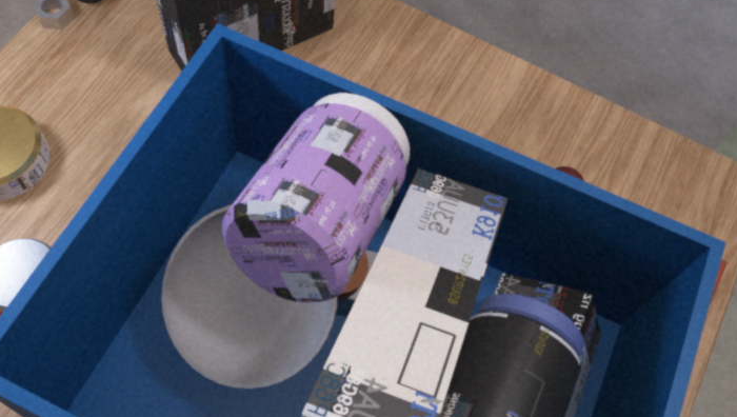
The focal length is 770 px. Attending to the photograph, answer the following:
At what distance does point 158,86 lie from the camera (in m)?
0.76

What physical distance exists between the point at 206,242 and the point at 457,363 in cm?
22.1

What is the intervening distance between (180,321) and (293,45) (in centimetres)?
33.0

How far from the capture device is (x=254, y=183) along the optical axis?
0.49m

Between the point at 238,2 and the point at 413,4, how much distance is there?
22.39 inches

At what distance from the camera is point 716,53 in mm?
999

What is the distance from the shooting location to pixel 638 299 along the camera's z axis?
0.63 m

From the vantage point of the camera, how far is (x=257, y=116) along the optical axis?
657 millimetres

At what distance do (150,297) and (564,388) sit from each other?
35.3 cm

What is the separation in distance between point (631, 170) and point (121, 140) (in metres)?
0.49

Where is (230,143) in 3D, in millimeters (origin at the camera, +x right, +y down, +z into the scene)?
(-126, -59, 700)

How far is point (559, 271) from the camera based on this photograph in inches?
25.52

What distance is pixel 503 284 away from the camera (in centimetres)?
62.0

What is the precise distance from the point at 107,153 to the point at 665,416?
52.3 centimetres

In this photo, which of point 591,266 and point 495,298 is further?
point 591,266

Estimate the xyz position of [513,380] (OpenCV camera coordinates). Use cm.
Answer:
(9.0, 10.7, 48.0)

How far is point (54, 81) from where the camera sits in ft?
2.46

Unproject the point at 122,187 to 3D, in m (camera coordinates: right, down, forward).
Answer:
(-0.170, -0.014, 0.532)

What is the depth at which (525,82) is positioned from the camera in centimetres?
79.6
